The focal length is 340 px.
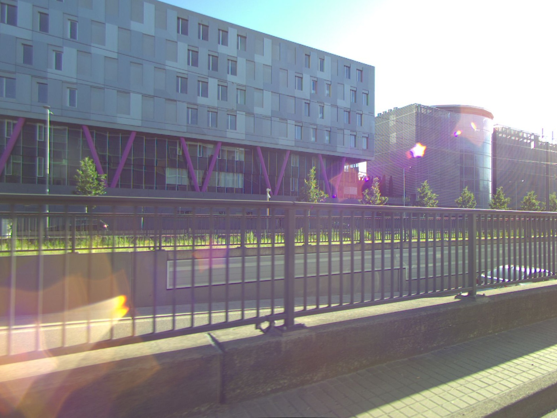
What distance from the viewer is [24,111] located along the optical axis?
125 feet

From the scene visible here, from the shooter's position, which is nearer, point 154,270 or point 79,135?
point 154,270

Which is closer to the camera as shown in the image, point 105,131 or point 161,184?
point 105,131

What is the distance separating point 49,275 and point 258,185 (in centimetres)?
4373

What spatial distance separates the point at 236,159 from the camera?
5041cm

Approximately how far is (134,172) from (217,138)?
37.5 ft

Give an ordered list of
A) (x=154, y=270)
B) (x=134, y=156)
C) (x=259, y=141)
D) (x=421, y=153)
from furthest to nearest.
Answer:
(x=421, y=153) > (x=259, y=141) > (x=134, y=156) > (x=154, y=270)

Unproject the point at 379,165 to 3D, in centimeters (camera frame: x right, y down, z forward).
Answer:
(2190, -904, 7295)

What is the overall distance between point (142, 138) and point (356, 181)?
4061 cm

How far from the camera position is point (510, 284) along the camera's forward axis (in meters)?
4.55

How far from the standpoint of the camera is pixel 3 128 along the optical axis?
3812cm

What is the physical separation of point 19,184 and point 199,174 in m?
19.5

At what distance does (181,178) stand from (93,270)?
1540 inches

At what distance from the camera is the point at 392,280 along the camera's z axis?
13.9 meters

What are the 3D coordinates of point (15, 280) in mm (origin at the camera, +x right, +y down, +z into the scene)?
(-6092, 1602, 8329)

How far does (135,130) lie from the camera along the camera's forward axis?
43808mm

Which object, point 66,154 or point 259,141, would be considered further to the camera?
point 259,141

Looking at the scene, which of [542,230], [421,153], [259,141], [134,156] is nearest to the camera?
[542,230]

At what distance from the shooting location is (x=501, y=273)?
4.17 metres

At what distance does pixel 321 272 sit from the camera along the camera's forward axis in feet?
40.3

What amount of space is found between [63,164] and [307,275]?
43278 mm

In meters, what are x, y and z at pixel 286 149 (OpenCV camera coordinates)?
(1.32, -8.77, 52.69)

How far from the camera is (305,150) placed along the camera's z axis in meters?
55.2
